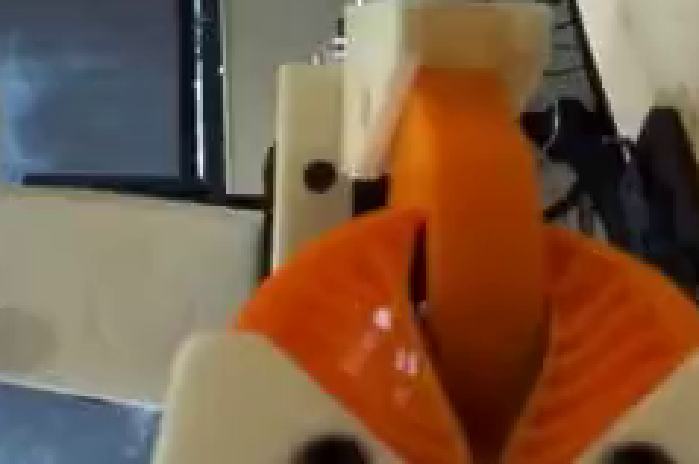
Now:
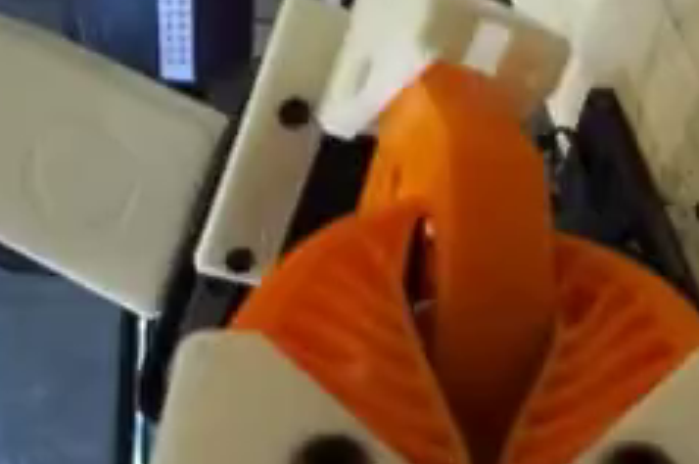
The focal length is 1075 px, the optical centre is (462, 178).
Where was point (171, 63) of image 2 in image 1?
out of view
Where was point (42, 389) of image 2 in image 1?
hidden
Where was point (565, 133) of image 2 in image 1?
[625, 145]
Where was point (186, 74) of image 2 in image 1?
out of view
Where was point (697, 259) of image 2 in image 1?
out of view
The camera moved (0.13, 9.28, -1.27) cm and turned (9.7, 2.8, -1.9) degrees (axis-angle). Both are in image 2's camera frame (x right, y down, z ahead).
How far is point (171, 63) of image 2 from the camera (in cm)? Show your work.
Same point in image 1: out of view, so can't triangulate
Depth ≈ 181.5 cm
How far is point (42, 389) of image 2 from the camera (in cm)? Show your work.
Same point in image 1: hidden, so can't triangulate
Depth ≈ 215.5 cm
